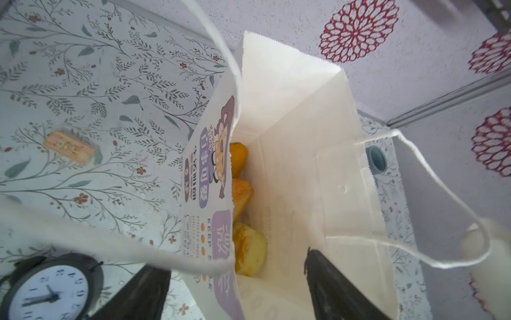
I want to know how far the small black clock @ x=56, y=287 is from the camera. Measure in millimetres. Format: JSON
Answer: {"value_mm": 224}
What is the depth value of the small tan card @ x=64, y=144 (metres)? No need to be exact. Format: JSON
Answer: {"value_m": 0.28}
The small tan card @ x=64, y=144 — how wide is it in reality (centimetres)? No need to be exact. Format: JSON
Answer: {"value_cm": 3}
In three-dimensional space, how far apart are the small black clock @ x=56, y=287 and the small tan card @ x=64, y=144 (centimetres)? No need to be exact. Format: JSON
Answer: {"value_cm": 19}
